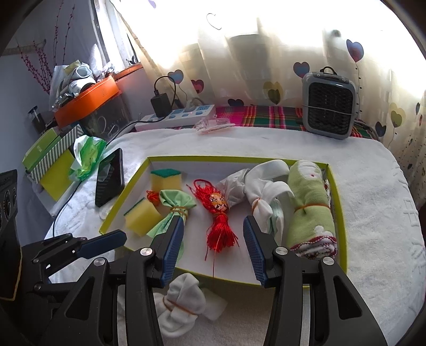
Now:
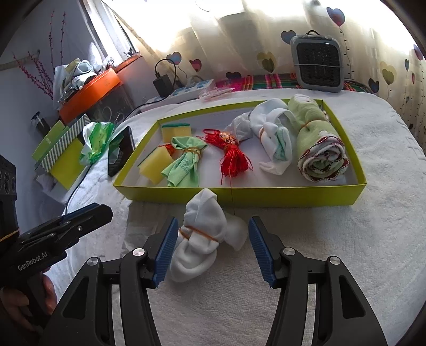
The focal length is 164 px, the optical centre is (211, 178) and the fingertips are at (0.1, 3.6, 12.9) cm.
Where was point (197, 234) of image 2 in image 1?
[178, 309]
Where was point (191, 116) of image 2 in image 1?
[184, 161]
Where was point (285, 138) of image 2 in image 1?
[277, 226]
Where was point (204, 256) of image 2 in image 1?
[183, 325]
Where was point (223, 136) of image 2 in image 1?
[214, 199]
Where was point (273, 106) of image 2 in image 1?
[273, 170]
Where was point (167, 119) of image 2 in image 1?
[159, 158]
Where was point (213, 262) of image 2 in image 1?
[191, 328]
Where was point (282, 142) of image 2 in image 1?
[274, 227]
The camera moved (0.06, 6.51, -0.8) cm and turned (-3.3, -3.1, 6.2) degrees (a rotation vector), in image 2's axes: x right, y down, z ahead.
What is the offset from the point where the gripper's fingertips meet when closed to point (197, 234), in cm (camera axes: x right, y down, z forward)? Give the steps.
Same point in image 1: (178, 309)
Lens distortion: too large to triangulate
Estimated depth: about 12.0 cm
Right of the camera = (x - centre x) * depth / focal length = (197 - 211) * 12.0 / 164 = -1.0 cm
Down from the camera = (y - centre y) * depth / focal length = (234 - 178) * 12.0 / 164 = 4.1 cm
From the fingertips = (right, down, depth) - fingertips = (-1.0, 4.1, 12.0) - (0.1, 3.6, 12.9) = (-1.1, 0.5, -0.9) cm
Is that point where the fingertips would close? yes
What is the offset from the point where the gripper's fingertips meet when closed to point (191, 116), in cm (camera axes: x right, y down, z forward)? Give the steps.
Same point in image 1: (184, 161)
Lens distortion: too large to triangulate
Estimated depth: about 25.3 cm
Right of the camera: about -3.2 cm
Down from the camera: about -10.1 cm
From the fingertips = (right, down, depth) - fingertips = (-3.2, -10.1, 25.3) - (0.1, 3.6, 12.9) = (-3.3, -13.7, 12.4) cm
Is that point where the fingertips would close? no
